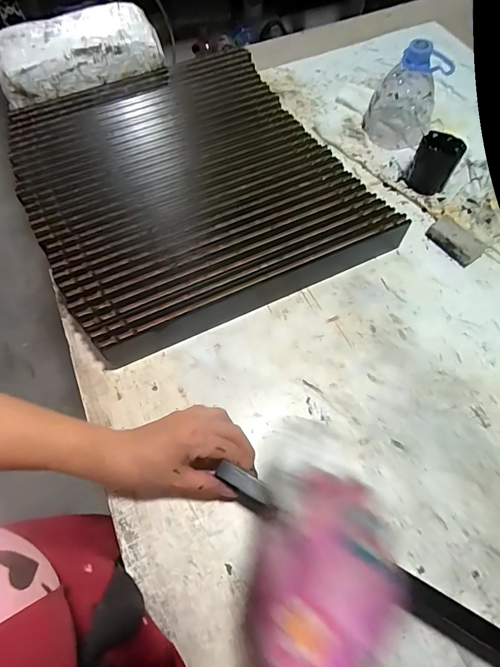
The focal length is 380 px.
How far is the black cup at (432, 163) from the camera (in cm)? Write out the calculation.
Endpoints: (450, 134), (417, 193)
Physical size ≈ 9.6 cm
Apparent size = √((450 − 417)² + (193 − 134)²) = 68 px
Distance from the camera = focal length × physical size / apparent size = 380 × 9.6 / 68 = 53.6 cm
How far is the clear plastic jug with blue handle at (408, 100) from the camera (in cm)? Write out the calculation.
Endpoints: (430, 41), (382, 148)
Physical size ≈ 17.5 cm
Apparent size = √((430 − 382)² + (148 − 41)²) = 117 px
Distance from the camera = focal length × physical size / apparent size = 380 × 17.5 / 117 = 56.8 cm
